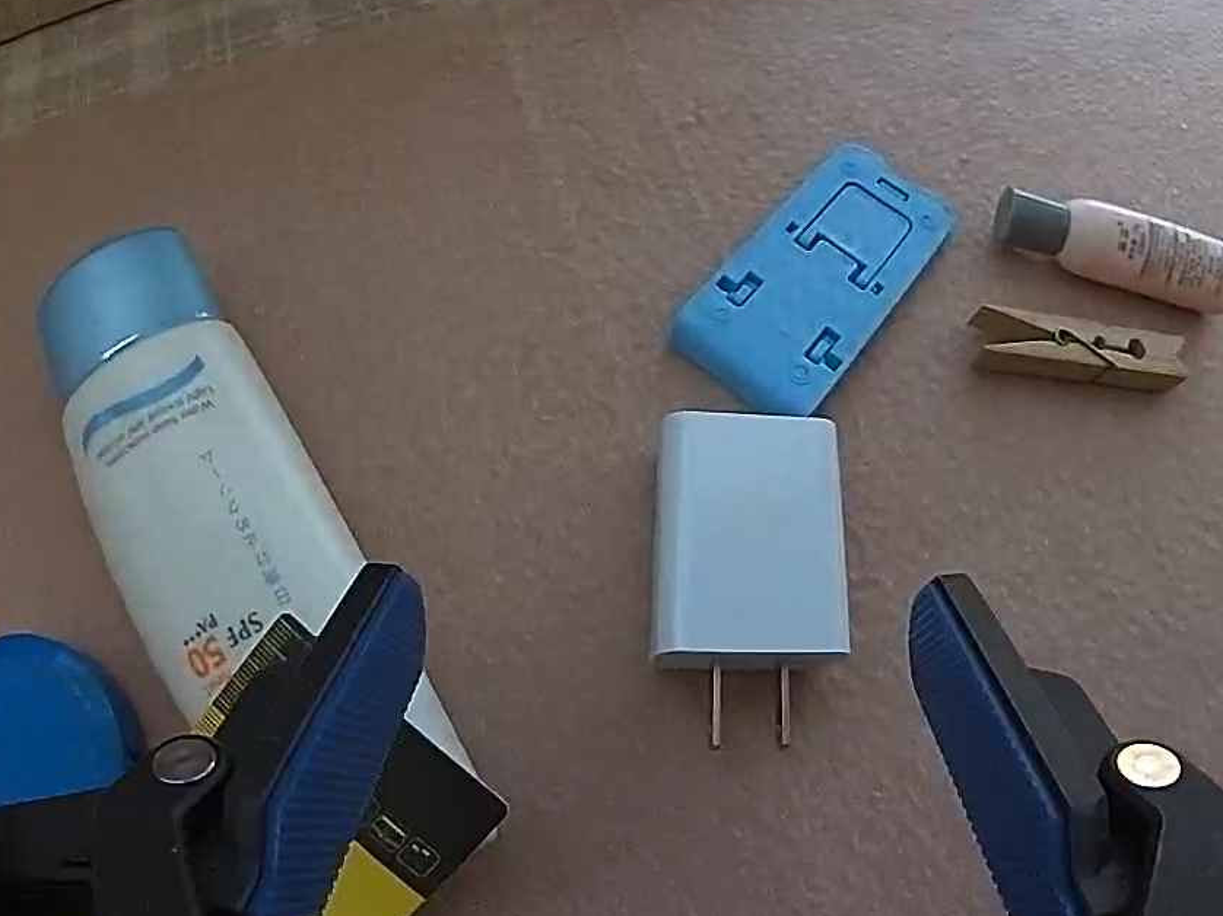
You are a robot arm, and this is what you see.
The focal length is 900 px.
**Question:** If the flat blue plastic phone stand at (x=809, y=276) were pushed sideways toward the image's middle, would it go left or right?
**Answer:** Left

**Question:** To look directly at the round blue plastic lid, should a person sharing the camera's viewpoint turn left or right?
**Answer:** Left

